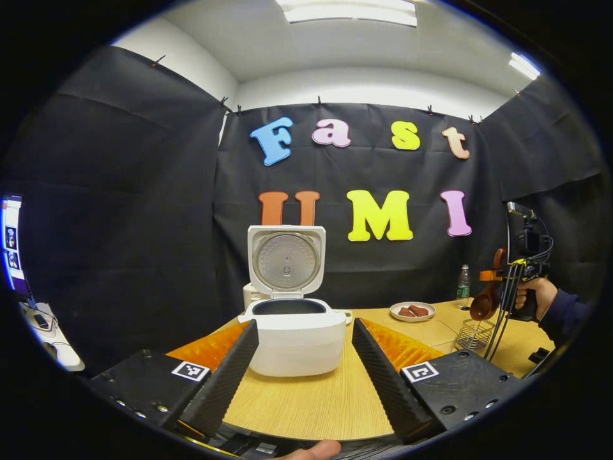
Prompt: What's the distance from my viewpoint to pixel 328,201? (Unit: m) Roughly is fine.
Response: 1.02

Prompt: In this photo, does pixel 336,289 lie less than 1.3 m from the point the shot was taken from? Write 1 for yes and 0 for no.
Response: 1

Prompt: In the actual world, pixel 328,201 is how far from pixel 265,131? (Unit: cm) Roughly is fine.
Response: 64

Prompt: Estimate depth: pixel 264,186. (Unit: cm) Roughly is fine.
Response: 104

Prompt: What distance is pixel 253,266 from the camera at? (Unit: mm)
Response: 583

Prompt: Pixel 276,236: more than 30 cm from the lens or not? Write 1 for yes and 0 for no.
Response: 1

